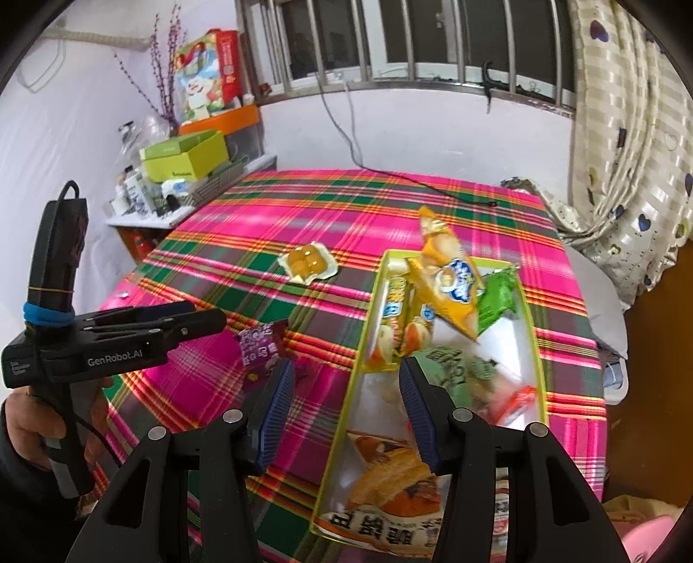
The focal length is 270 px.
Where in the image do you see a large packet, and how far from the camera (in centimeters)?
(390, 490), 11.2 centimeters

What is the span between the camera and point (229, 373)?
245mm

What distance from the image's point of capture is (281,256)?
0.372 metres

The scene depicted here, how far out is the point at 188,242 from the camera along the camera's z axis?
0.454 meters

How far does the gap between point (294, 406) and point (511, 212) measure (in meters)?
0.471

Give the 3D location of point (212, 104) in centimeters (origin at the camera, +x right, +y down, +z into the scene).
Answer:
(-43.3, -61.9, 62.3)

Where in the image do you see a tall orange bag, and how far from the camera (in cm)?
(451, 282), 20.7 cm

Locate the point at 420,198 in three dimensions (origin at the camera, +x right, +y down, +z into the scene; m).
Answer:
(0.140, -0.178, 0.459)

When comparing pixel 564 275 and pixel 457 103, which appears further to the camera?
pixel 457 103

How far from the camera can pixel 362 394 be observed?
207 mm

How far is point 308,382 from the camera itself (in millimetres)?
231

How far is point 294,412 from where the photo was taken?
21.2 centimetres

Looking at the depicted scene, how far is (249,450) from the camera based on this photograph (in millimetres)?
65

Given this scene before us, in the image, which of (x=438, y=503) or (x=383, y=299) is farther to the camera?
(x=383, y=299)

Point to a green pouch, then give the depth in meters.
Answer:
(498,299), 0.221 meters

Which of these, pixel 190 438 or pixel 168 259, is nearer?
pixel 190 438

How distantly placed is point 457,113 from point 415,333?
2.204 feet

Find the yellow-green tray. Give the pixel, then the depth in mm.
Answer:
(532, 342), 191 mm

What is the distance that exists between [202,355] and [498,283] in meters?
0.321

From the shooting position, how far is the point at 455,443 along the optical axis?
67 millimetres

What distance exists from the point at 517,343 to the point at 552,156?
0.652m
